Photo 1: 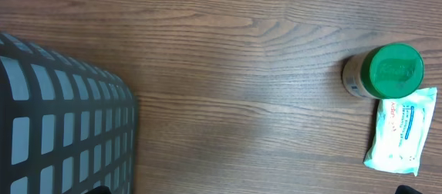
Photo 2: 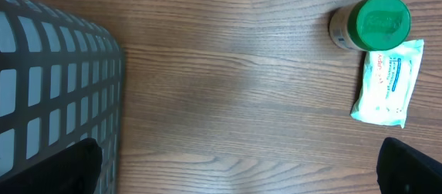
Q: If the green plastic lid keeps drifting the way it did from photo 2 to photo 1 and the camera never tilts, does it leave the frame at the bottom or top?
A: bottom
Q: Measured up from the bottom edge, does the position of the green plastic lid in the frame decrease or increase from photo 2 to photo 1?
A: decrease
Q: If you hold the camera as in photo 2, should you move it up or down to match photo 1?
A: up
